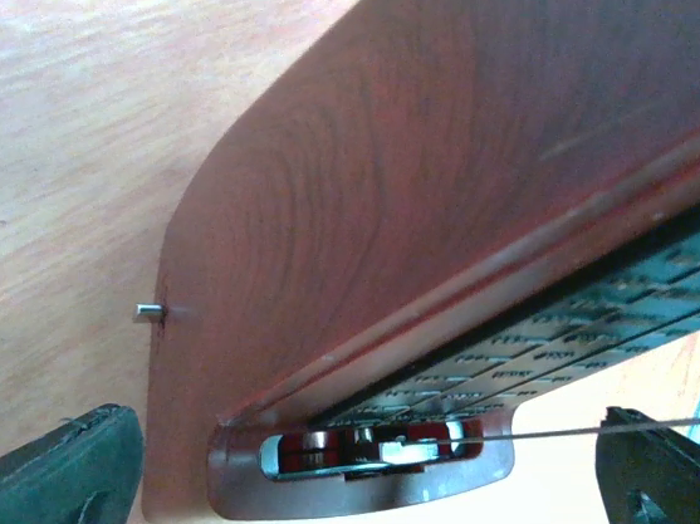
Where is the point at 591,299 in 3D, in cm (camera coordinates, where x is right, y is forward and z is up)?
(2.6, 5.2, -0.4)

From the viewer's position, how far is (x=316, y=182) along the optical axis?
0.08 metres

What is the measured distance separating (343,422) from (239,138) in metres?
0.06

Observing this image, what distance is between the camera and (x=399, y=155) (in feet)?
0.20

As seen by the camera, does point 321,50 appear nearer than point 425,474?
Yes

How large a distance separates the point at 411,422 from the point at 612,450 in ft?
0.13

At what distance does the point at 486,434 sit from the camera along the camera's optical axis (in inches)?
4.75

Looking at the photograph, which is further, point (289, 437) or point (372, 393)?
point (289, 437)

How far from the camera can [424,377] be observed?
0.07 m

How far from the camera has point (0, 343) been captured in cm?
14.4

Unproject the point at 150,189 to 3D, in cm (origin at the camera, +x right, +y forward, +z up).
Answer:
(-7.1, 17.8, 2.6)

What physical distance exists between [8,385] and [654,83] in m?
0.17

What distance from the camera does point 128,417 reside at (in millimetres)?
94

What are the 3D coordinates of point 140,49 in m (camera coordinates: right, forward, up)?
(-0.083, 0.195, 0.084)

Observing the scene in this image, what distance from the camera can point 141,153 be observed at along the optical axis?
18.1 cm

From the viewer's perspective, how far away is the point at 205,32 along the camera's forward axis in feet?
0.69

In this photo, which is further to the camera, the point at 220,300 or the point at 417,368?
the point at 220,300

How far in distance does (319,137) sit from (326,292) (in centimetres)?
2.6

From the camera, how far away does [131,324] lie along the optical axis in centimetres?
16.0

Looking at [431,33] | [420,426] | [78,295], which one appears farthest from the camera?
[78,295]

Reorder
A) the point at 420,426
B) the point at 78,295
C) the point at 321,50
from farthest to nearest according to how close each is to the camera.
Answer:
the point at 78,295, the point at 420,426, the point at 321,50

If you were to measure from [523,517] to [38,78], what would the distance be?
0.25m

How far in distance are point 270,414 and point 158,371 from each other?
0.07 m
